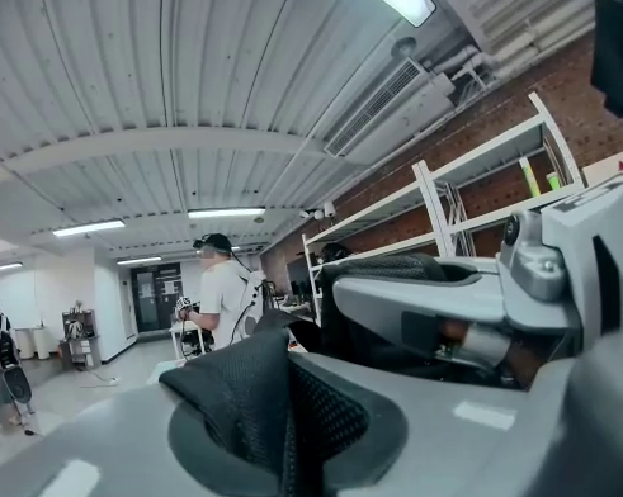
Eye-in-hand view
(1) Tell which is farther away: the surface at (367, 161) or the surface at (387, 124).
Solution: The surface at (367, 161)
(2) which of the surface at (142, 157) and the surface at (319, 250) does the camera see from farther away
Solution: The surface at (319, 250)
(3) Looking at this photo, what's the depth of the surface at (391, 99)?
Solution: 146 centimeters
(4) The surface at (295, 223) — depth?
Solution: 459 centimeters
